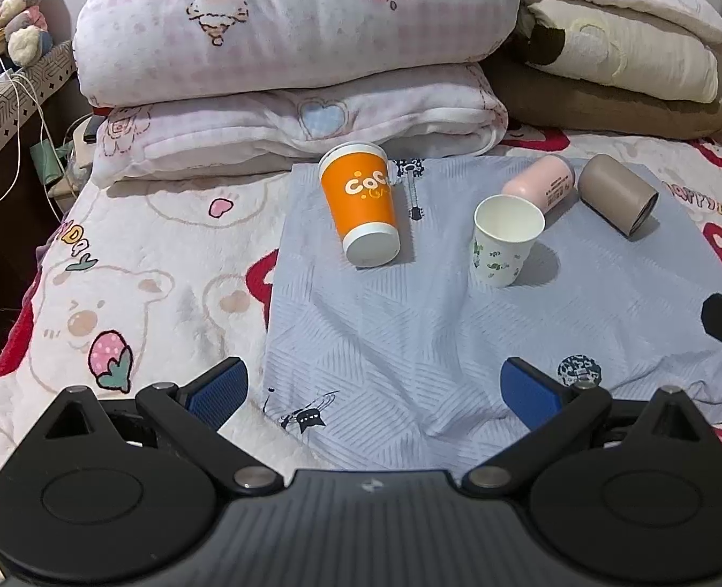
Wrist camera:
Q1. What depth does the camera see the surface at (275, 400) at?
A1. It's roughly 352 millimeters from the lens.

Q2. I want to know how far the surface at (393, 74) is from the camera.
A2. About 496 millimeters from the camera.

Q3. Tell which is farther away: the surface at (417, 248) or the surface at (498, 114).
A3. That would be the surface at (498, 114).

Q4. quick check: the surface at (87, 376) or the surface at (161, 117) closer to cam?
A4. Pretty sure it's the surface at (87, 376).

